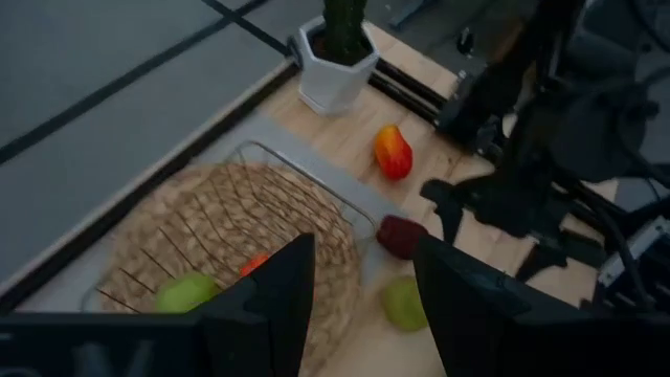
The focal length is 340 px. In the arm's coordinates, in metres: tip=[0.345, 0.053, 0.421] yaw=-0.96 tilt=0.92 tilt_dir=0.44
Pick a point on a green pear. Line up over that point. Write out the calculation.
Green pear: at (401, 298)
Where the gripper would land: (280, 363)
Offset right in the picture ≈ 0.163 m
Offset up in the picture ≈ 0.084 m
Picture right, in the arm's axes = (cos(yaw), sin(yaw)) = (cos(-0.96), sin(-0.96)) = (0.574, -0.819)
Picture up, in the arm's axes = (-sin(yaw), cos(yaw)) = (0.819, 0.574)
Move = offset right × picture right + offset up × picture up = 0.163 × (0.574, -0.819) + 0.084 × (0.819, 0.574) = (0.162, -0.085) m
Target = tip + move = (0.345, 0.053) + (0.162, -0.085) = (0.507, -0.032) m
Length of the move = √(0.162² + (-0.085)²) = 0.183 m
Lined up before the move (within 0.02 m)? 0.183 ≥ 0.02, so no
